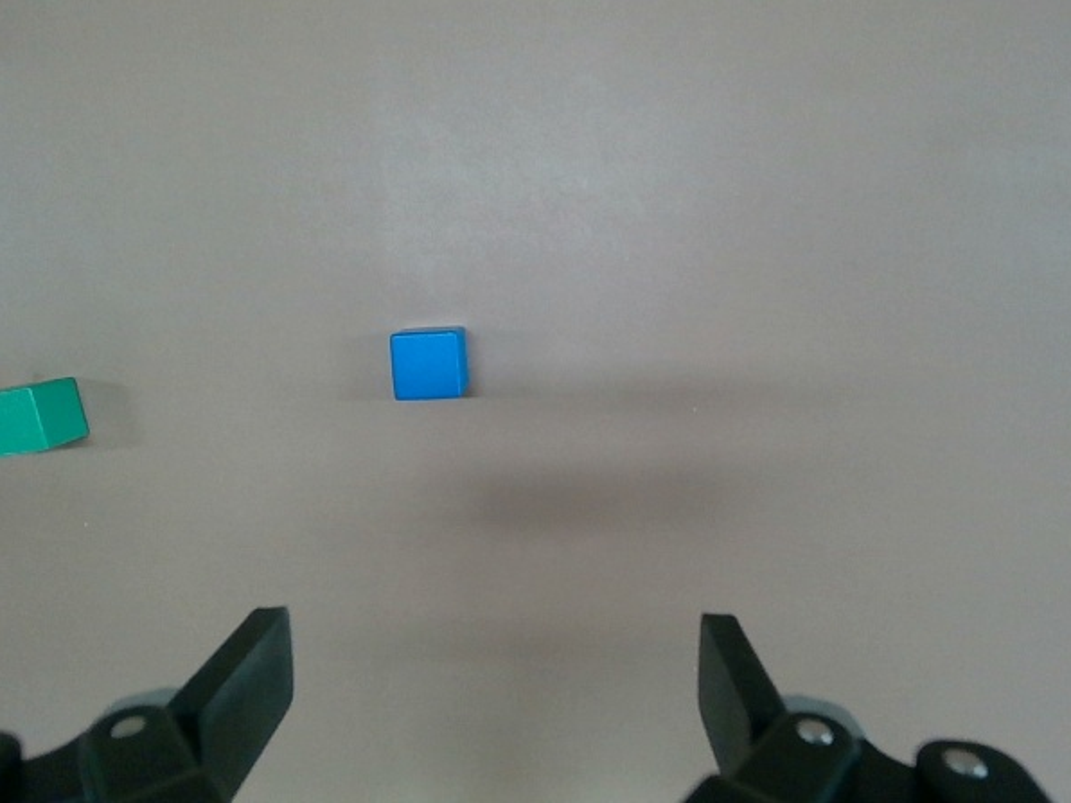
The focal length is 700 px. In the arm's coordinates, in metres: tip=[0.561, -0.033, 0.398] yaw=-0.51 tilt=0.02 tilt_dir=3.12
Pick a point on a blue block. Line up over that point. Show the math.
Blue block: at (428, 358)
Where the gripper would land: (536, 387)
Gap right in the picture ~ -0.078 m
Gap up in the picture ~ 0.029 m
Picture right, in the arm's axes = (cos(yaw), sin(yaw)) = (cos(-0.51), sin(-0.51)) = (0.873, -0.488)
Picture up, in the arm's axes = (-sin(yaw), cos(yaw)) = (0.488, 0.873)
Move = gap right * picture right + gap up * picture up = -0.078 * (0.873, -0.488) + 0.029 * (0.488, 0.873) = (-0.054, 0.063) m
Goal = tip + move = (0.561, -0.033) + (-0.054, 0.063) = (0.507, 0.030) m
Length of the move = sqrt((-0.054)**2 + 0.063**2) = 0.083 m
Lined up before moving (within 0.02 m)? 0.083 >= 0.02, so no
